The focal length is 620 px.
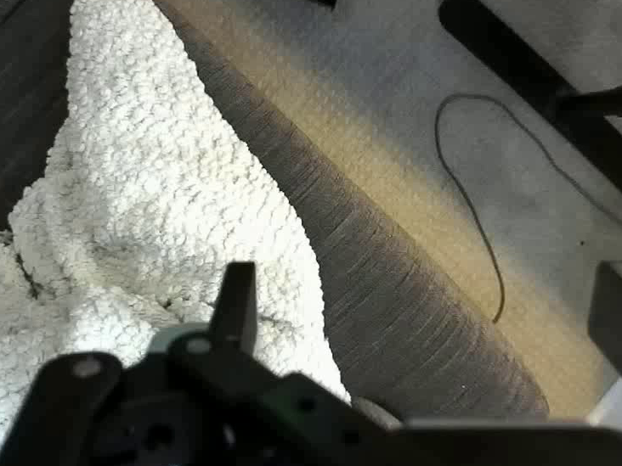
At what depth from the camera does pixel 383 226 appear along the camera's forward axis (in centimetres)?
80.5

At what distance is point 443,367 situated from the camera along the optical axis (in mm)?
812

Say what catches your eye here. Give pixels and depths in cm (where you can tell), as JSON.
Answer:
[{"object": "cord", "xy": [482, 232]}, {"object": "black stand", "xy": [568, 102], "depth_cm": 122.0}]

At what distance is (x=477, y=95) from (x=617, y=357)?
1165 mm

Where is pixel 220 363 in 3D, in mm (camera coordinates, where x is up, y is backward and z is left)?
(-23, -112, 16)

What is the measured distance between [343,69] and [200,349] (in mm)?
1130

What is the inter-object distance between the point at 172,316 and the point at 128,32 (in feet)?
1.00

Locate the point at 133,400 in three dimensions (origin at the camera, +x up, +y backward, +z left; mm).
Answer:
(-29, -110, 31)

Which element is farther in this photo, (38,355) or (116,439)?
(38,355)

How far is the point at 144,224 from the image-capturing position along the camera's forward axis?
618 millimetres

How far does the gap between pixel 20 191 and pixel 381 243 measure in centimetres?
43.6

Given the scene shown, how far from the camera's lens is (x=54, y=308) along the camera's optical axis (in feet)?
1.93

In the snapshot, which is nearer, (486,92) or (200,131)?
(200,131)

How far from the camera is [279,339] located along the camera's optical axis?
603 millimetres

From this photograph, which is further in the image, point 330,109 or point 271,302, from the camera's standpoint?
point 330,109

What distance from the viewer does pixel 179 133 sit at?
65.4 cm

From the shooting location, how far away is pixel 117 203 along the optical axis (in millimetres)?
623

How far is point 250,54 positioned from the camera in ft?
3.78
